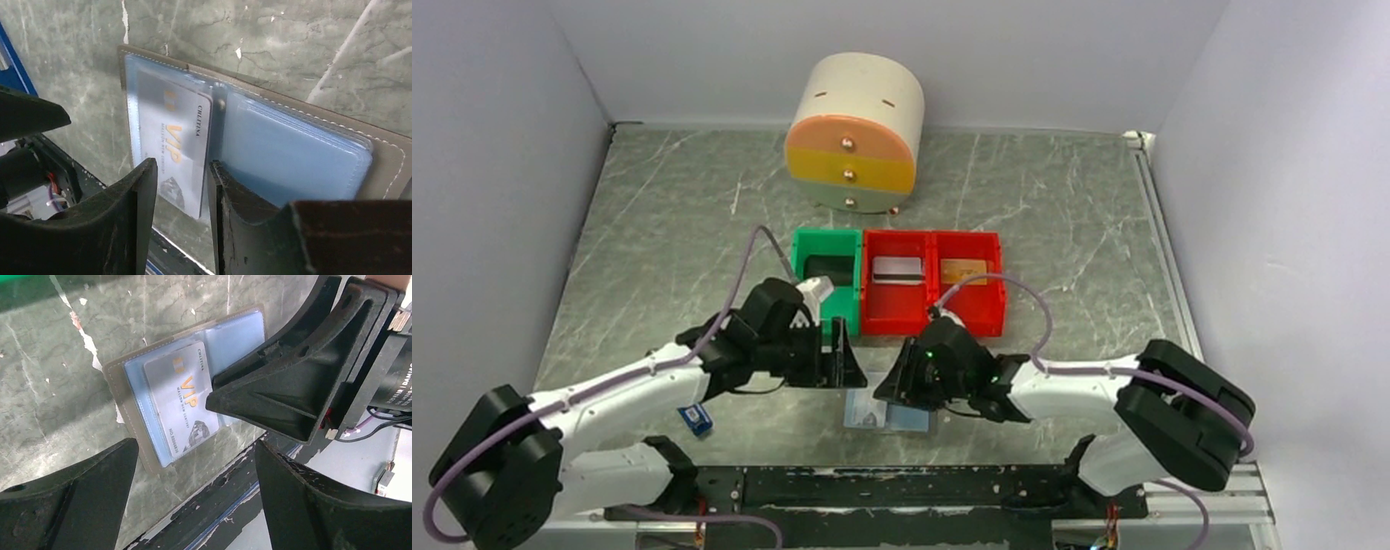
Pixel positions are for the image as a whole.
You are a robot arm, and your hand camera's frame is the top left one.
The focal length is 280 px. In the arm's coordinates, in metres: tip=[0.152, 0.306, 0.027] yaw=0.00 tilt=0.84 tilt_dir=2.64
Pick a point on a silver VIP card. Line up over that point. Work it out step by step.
Silver VIP card: pixel (172, 130)
Where the gripper would land: (194, 158)
Offset right in the picture ~ -0.017 m
Offset up in the picture ~ 0.012 m
Picture right, in the arm's axes = (cos(yaw), sin(yaw)) = (cos(0.00), sin(0.00)) = (1.000, 0.000)
Picture up, in the arm's axes = (-sin(yaw), cos(yaw)) = (0.000, 1.000)
Move = offset right * picture right + offset up * picture up = -0.017 * (1.000, 0.000) + 0.012 * (0.000, 1.000) = (-0.017, 0.012) m
Goal = tip + move = (0.152, 0.306) + (-0.017, 0.012) = (0.135, 0.318) m
Distance to move = sqrt((-0.017)**2 + 0.012**2) = 0.021 m
Lined up before moving (within 0.02 m)? 0.021 >= 0.02, so no
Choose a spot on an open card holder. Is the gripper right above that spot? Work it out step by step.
Open card holder: pixel (293, 158)
Where the gripper would land: (194, 158)
Offset right in the picture ~ 0.052 m
Offset up in the picture ~ 0.024 m
Picture right, in the arm's axes = (cos(yaw), sin(yaw)) = (cos(0.00), sin(0.00)) = (1.000, 0.000)
Picture up, in the arm's axes = (-sin(yaw), cos(yaw)) = (0.000, 1.000)
Move = offset right * picture right + offset up * picture up = 0.052 * (1.000, 0.000) + 0.024 * (0.000, 1.000) = (0.052, 0.024) m
Goal = tip + move = (0.152, 0.306) + (0.052, 0.024) = (0.204, 0.330) m
Distance to move = sqrt(0.052**2 + 0.024**2) = 0.057 m
Lined up (within 0.02 m)? 0.057 >= 0.02, so no
